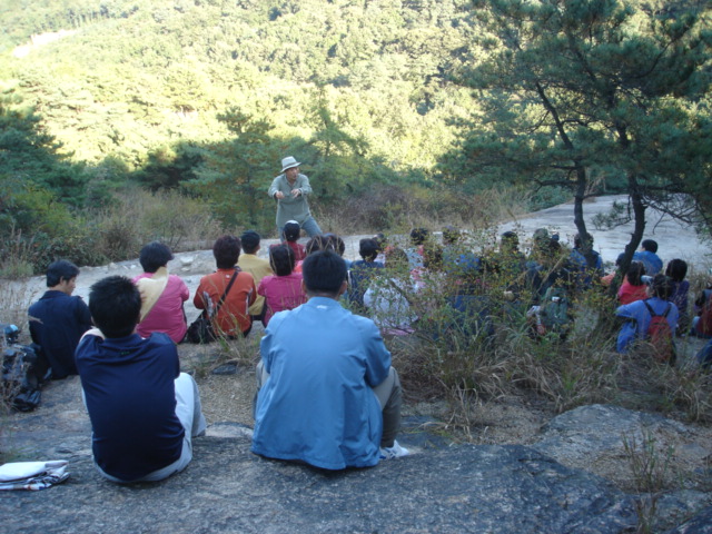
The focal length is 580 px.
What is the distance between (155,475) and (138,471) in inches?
3.5

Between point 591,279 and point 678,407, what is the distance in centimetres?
107

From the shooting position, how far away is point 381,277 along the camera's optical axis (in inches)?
159

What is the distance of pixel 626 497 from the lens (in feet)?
7.84

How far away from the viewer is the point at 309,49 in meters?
51.4

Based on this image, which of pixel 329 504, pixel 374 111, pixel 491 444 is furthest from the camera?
pixel 374 111

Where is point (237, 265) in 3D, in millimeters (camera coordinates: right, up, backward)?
(-1095, 15, -5320)

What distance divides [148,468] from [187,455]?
0.75 feet

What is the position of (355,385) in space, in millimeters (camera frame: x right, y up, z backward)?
(-2, -501, -2436)

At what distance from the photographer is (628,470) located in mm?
2865

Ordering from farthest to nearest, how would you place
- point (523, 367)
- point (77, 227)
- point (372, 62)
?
1. point (372, 62)
2. point (77, 227)
3. point (523, 367)

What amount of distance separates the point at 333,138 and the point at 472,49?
26.1 m

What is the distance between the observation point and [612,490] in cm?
246

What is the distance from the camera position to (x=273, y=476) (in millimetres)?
2492

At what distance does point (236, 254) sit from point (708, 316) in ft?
14.7

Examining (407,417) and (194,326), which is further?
(194,326)

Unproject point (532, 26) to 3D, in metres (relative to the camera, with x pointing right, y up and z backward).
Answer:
(1.93, 2.64, -6.32)

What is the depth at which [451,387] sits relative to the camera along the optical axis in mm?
3766

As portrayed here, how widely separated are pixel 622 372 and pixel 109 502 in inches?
129

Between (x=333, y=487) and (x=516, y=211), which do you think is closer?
(x=333, y=487)

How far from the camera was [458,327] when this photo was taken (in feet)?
12.6

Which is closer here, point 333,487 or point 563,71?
point 333,487

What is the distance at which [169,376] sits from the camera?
2.48m
